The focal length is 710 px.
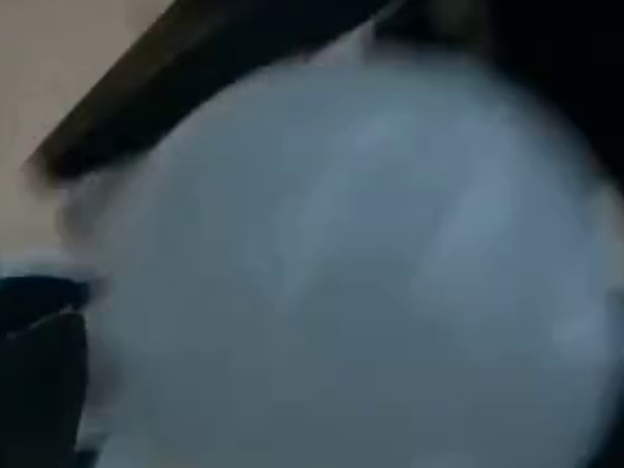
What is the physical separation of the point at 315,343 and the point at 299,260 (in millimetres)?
11

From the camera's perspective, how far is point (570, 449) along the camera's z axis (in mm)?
92

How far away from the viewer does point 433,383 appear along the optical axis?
8.7 centimetres

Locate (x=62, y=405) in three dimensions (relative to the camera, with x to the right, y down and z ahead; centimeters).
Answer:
(-3.4, 2.3, 9.4)

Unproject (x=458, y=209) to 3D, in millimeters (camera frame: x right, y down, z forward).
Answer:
(17, -3, 84)

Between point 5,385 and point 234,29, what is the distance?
0.178ft

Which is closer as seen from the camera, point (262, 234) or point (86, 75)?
point (262, 234)

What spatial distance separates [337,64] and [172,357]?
4.3 cm

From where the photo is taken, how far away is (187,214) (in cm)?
8.7

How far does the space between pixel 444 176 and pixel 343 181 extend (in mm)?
12

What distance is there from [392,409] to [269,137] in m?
0.036

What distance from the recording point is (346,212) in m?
0.084

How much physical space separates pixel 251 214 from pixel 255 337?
0.015 m

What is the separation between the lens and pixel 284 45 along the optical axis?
3.87 inches

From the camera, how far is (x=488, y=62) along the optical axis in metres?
0.127

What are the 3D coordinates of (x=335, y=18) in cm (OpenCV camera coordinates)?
(0.3, -2.9, 9.6)

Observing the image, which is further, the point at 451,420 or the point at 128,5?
the point at 128,5

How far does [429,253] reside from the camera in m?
0.084

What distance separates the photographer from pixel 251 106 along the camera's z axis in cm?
8.8

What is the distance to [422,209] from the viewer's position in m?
0.084
